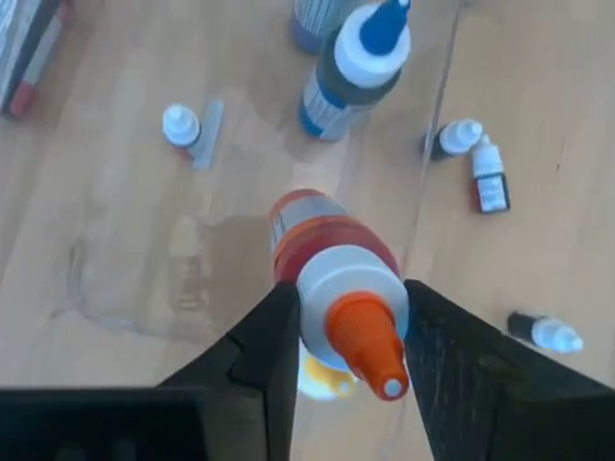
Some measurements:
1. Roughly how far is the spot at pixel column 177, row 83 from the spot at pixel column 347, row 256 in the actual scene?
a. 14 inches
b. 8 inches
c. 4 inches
b
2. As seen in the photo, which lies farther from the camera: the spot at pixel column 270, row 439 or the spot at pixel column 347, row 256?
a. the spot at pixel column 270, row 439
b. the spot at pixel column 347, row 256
b
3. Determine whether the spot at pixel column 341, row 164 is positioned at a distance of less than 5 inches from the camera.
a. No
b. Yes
a
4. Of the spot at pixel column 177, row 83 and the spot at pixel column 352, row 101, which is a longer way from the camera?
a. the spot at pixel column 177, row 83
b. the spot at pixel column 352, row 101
a
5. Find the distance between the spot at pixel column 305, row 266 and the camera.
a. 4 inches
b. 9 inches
a
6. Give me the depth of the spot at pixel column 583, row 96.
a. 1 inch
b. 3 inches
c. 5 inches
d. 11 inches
d
